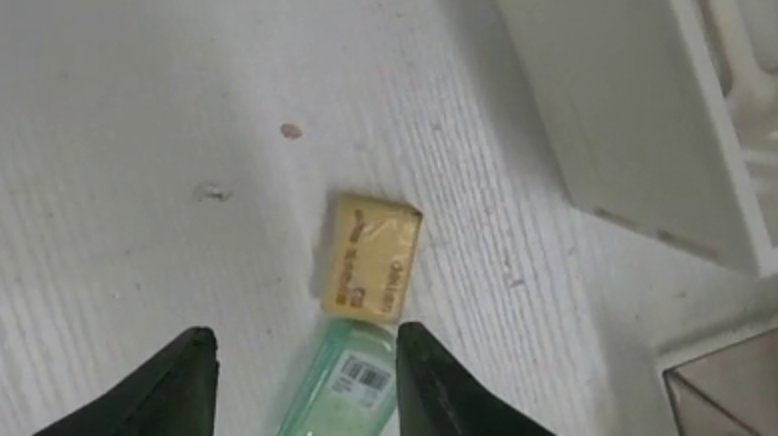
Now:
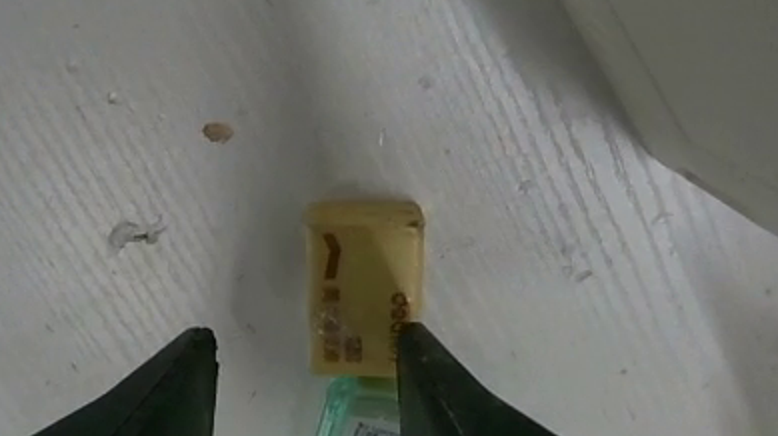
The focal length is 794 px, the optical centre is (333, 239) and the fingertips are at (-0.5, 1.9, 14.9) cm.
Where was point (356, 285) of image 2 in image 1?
[369, 250]
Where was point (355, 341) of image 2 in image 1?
[359, 291]
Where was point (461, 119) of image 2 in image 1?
[454, 155]
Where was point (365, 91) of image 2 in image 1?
[396, 123]
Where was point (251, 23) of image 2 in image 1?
[330, 63]
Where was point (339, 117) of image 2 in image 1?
[375, 137]
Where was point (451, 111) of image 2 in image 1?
[448, 148]
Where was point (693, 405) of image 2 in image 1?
[578, 395]
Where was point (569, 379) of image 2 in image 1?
[496, 359]
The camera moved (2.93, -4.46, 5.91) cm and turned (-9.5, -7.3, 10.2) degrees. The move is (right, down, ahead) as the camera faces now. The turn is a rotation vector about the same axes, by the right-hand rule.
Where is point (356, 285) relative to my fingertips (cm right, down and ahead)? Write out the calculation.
Match in image 1: (369, 250)
Lens distortion: small
With the camera's turn undone = (369, 250) rotated by (9.5, 7.3, -10.2) degrees = (462, 101)
Parallax in y = 101 − 285 = -184 px
Pixels from centre = 101 − 239 = -138 px
Depth = (focal length × move down − pixels from centre × move ahead) / parallax = (794 × (-4.46) − (-138) × 5.91) / (-184) = (-3541.24 − (-815.58)) / (-184) = -2725.66 / (-184) = 14.8 cm
Right of the camera = (x − centre x) × depth / focal length = (356 − 333) × 14.8 / 794 = 0.4 cm
Down from the camera = (y − centre y) × depth / focal length = (285 − 239) × 14.8 / 794 = 0.9 cm
From the fingertips = (right, down, depth) − fingertips = (0.4, 0.9, 14.8) − (-0.5, 1.9, 14.9) = (0.9, -1.0, -0.1) cm
Between the fingers? maybe
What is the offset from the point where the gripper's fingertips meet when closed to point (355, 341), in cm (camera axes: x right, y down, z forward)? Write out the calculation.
Match in image 1: (359, 291)
Lens distortion: small
With the camera's turn undone = (359, 291) rotated by (9.5, 7.3, -10.2) degrees = (458, 145)
Parallax in y = 145 − 341 = -196 px
Pixels from centre = 145 − 239 = -94 px
Depth = (focal length × move down − pixels from centre × move ahead) / parallax = (794 × (-4.46) − (-94) × 5.91) / (-196) = (-3541.24 − (-555.54)) / (-196) = -2985.7 / (-196) = 15.2 cm
Right of the camera = (x − centre x) × depth / focal length = (355 − 333) × 15.2 / 794 = 0.4 cm
Down from the camera = (y − centre y) × depth / focal length = (341 − 239) × 15.2 / 794 = 2.0 cm
From the fingertips = (right, down, depth) − fingertips = (0.4, 2.0, 15.2) − (-0.5, 1.9, 14.9) = (0.9, 0.1, 0.3) cm
Between the fingers? yes
